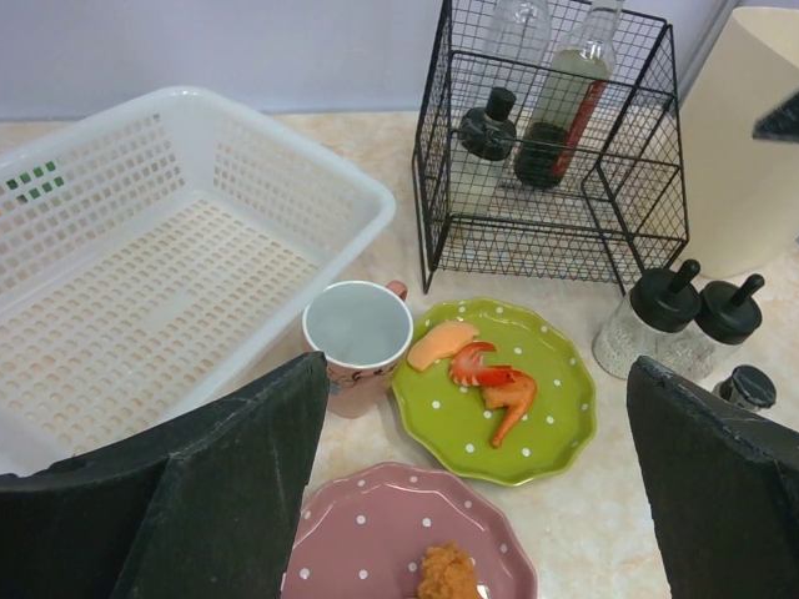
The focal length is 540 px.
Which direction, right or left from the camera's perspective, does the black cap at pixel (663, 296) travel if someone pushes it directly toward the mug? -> Left
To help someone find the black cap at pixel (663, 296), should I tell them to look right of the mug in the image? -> Yes
